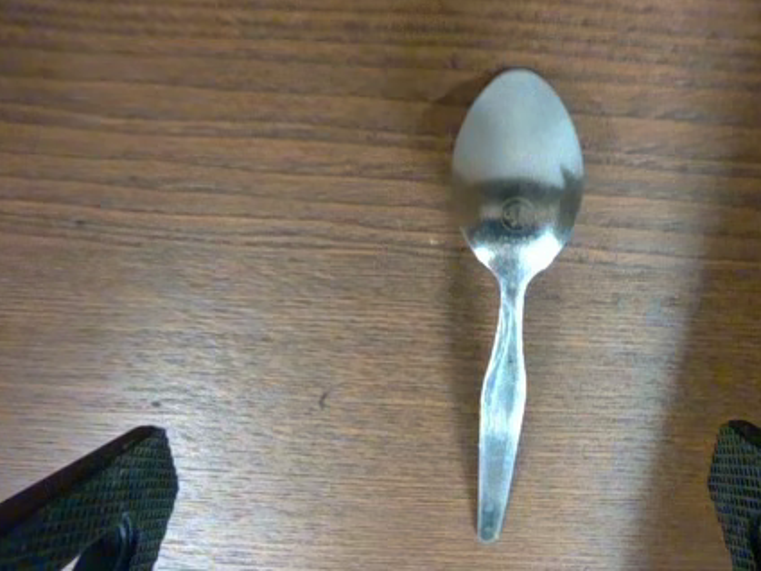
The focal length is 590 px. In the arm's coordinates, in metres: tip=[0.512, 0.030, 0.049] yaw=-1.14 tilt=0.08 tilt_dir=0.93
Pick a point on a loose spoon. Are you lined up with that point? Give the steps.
Loose spoon: at (503, 338)
Where the gripper would land: (452, 298)
Error right in the image ≈ 0.013 m
Error up in the image ≈ -0.007 m
Image right, in the arm's axes = (cos(yaw), sin(yaw)) = (cos(-1.14), sin(-1.14)) = (0.418, -0.909)
Image up, in the arm's axes = (-sin(yaw), cos(yaw)) = (0.909, 0.418)
Move = error right * image right + error up * image up = 0.013 * (0.418, -0.909) + (-0.007) * (0.909, 0.418) = (-0.001, -0.015) m
Goal = tip + move = (0.512, 0.030) + (-0.001, -0.015) = (0.511, 0.015) m
Length of the move = sqrt((-0.001)^2 + (-0.015)^2) = 0.015 m
Lined up (within 0.02 m)? 0.015 < 0.02, so yes
